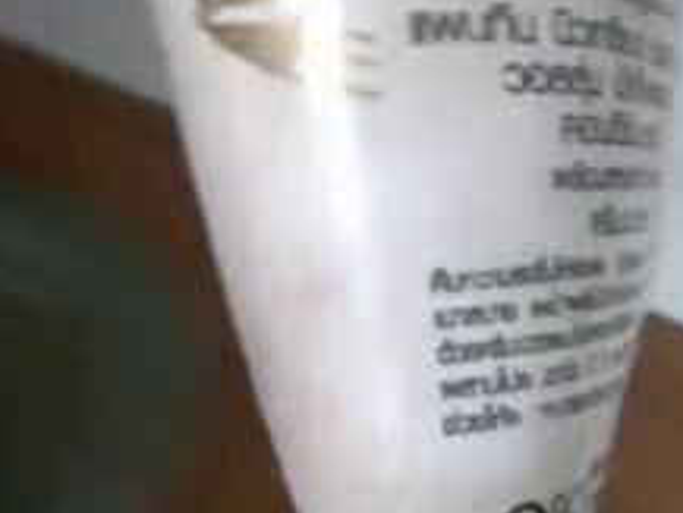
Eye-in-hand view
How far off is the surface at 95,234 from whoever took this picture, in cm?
65.4 centimeters or so.
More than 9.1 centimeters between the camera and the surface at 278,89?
no
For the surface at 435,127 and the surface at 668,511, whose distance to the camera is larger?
The surface at 668,511 is further away.
